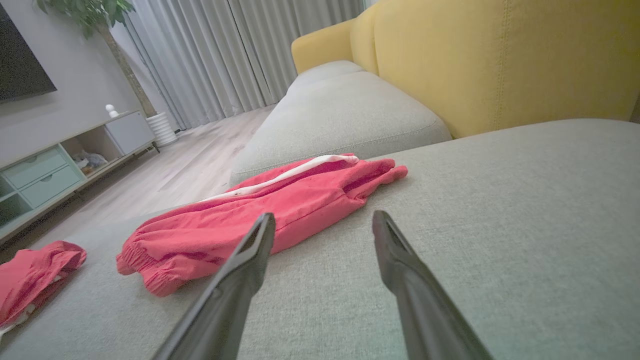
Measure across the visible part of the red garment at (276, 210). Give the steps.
True span ≈ 30.5 cm
Edge pixels: (119, 272), (394, 165)
Apparent span = √((394 − 119)² + (272 − 165)²) = 295 px
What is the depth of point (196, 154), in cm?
226.6
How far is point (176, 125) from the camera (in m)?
3.70
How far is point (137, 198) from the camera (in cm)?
169.3
